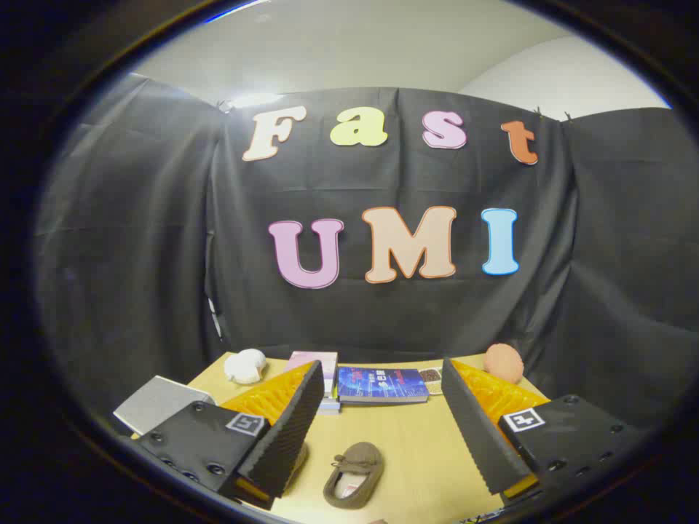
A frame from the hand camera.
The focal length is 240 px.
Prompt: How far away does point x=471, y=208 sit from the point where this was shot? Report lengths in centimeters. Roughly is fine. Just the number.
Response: 85

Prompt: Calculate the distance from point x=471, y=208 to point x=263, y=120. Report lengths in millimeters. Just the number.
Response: 1073

